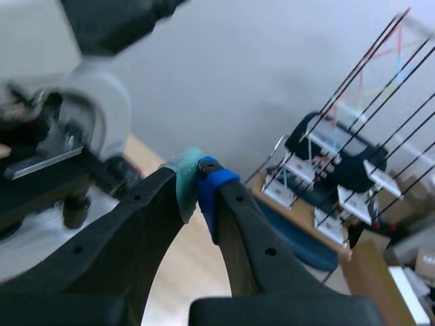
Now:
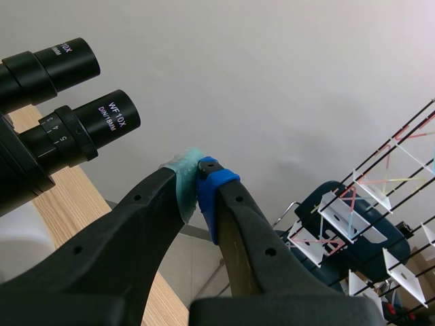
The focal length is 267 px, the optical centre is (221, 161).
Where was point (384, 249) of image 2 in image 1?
[365, 161]
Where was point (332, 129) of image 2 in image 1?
[309, 64]
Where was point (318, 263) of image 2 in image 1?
[311, 180]
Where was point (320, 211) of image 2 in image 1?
[308, 134]
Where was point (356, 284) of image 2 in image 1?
[344, 194]
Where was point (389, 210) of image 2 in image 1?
[365, 122]
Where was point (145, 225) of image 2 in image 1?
on the gripper
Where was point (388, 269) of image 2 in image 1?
[369, 174]
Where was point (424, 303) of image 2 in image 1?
[400, 194]
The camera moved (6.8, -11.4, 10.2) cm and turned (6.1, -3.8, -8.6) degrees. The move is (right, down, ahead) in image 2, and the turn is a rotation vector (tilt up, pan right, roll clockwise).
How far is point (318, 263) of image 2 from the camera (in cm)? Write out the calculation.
Match in image 1: (311, 180)
Lens distortion: small
With the camera's turn undone = (311, 180) rotated by (-6.1, 3.8, 8.6) degrees = (327, 225)
Disparity in y = 225 - 263 = -38 px
Pixels from centre = 225 - 161 = 64 px
Depth = (focal length * move down - pixels from centre * move ahead) / disparity = (267 * (-11.4) - 64 * 10.2) / (-38) = (-3043.8 - 652.8) / (-38) = -3696.6 / (-38) = 97.3 cm
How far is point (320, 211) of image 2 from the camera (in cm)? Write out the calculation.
Match in image 1: (308, 134)
Lens distortion: small
With the camera's turn undone = (308, 134) rotated by (-6.1, 3.8, 8.6) degrees = (329, 177)
Disparity in y = 177 - 211 = -34 px
Pixels from centre = 177 - 161 = 16 px
Depth = (focal length * move down - pixels from centre * move ahead) / disparity = (267 * (-11.4) - 16 * 10.2) / (-34) = (-3043.8 - 163.2) / (-34) = -3207 / (-34) = 94.3 cm
